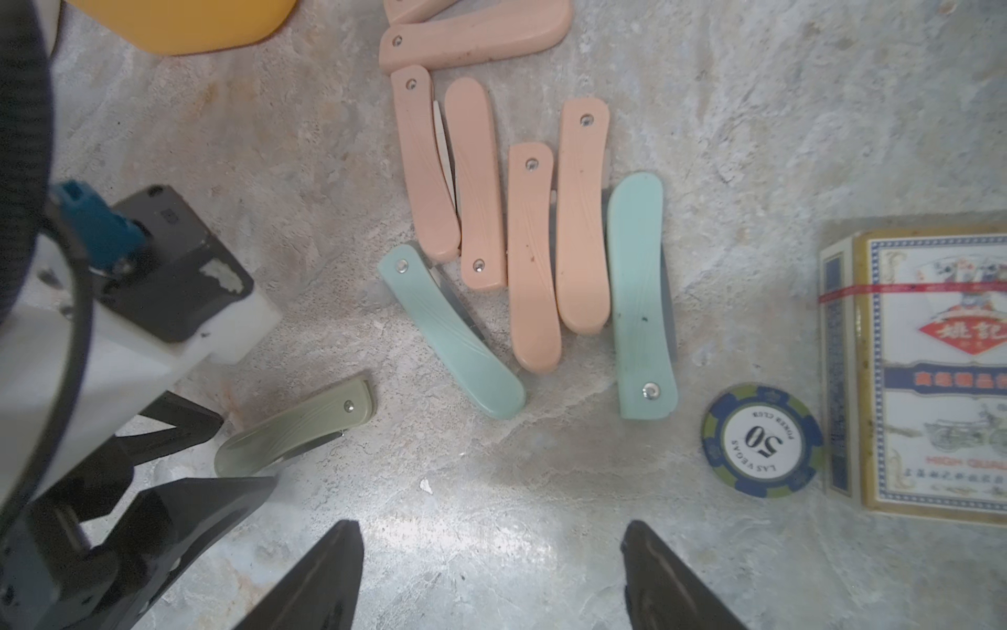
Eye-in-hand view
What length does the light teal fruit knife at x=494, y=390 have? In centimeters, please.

approximately 9.8 cm

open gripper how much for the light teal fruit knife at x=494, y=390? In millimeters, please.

approximately 22 mm

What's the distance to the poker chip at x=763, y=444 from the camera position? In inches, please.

approximately 5.4 in

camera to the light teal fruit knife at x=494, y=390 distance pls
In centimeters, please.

approximately 15.9 cm

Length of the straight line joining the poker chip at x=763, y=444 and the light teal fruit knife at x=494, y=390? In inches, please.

approximately 4.2 in

